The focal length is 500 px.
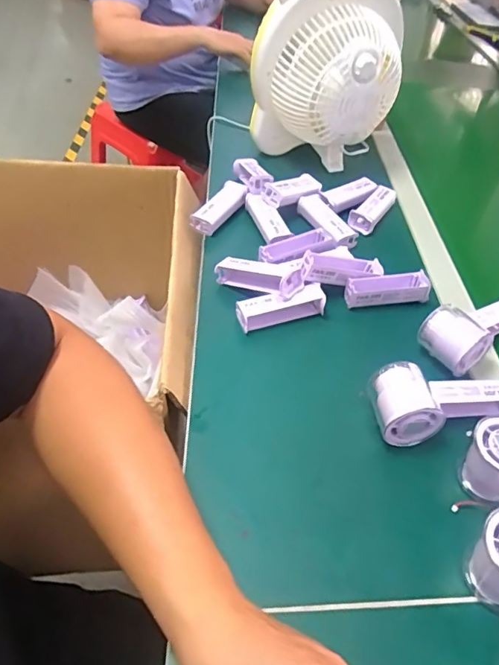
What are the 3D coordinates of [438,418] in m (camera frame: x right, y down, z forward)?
(0.176, 0.079, 0.462)

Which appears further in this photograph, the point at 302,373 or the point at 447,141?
the point at 447,141

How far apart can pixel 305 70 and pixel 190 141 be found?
2.563 ft

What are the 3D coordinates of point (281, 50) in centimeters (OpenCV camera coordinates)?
(4.6, -41.6, 71.0)

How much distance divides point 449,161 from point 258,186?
1.047 metres

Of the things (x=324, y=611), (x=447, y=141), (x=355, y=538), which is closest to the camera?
(x=324, y=611)

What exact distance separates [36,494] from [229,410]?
202 mm

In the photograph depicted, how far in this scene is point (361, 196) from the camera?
740 mm

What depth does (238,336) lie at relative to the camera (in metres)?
0.572

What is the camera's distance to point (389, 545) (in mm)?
423

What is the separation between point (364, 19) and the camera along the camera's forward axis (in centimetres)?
68.7

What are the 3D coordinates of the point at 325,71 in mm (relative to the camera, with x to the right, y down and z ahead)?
(108, -375, 690)

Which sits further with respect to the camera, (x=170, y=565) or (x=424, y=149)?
(x=424, y=149)

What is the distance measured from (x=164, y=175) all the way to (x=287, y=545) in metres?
0.555

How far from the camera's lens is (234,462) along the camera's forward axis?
480mm

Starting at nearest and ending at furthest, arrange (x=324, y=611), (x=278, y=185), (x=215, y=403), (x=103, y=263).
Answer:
1. (x=324, y=611)
2. (x=215, y=403)
3. (x=278, y=185)
4. (x=103, y=263)

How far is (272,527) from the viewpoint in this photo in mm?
439

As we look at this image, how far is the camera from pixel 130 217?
80.8 cm

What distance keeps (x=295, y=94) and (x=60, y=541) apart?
64.1cm

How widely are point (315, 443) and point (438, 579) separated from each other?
154 mm

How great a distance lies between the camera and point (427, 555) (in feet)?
1.355

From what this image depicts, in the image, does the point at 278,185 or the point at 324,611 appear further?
the point at 278,185

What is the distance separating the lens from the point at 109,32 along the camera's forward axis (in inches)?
43.87
